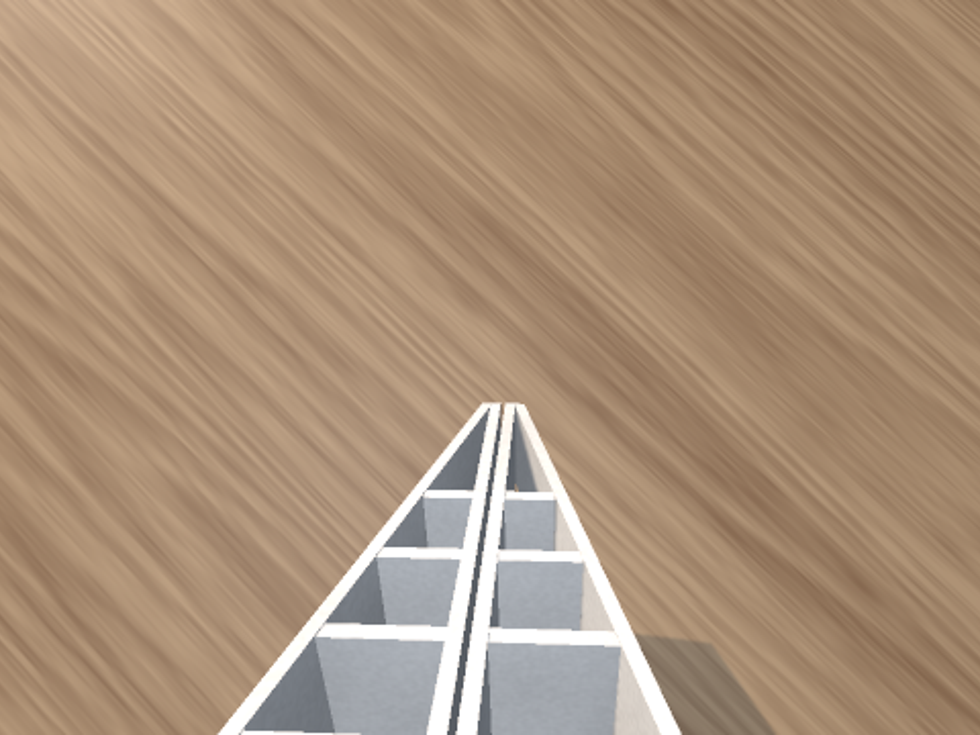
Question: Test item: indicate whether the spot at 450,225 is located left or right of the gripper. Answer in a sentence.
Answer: To grasp the spot at 450,225, the jaws have to slide left.

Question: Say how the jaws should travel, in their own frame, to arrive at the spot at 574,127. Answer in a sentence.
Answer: The hand-frame displacement from the fingertips to the spot at 574,127 is 0.5 in to the right, 1.9 in up and 2.7 in forward.

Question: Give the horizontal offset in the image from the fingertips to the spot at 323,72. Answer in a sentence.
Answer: In the left-right direction, the spot at 323,72 is displaced from the claw by 1.9 in to the left.

